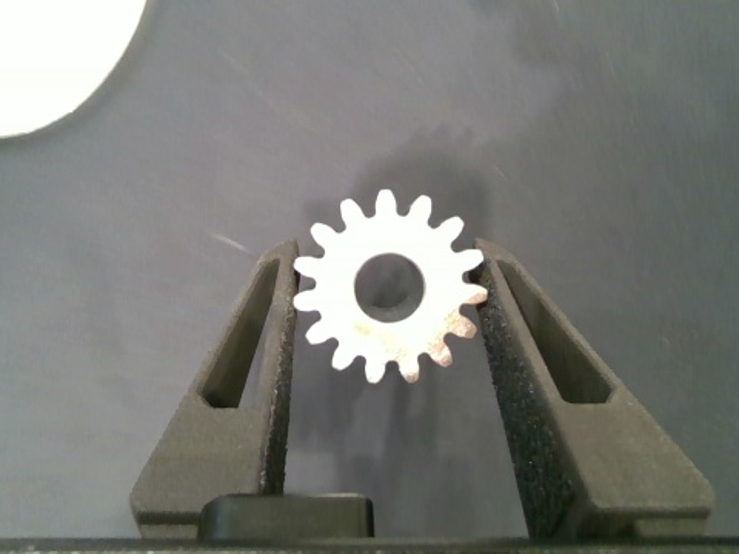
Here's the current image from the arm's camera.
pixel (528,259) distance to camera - 0.17 meters
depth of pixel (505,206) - 0.17 meters
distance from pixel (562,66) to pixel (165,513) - 0.16 meters
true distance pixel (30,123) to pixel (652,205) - 0.21 meters
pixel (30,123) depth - 0.17 meters
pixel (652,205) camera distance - 0.17 meters
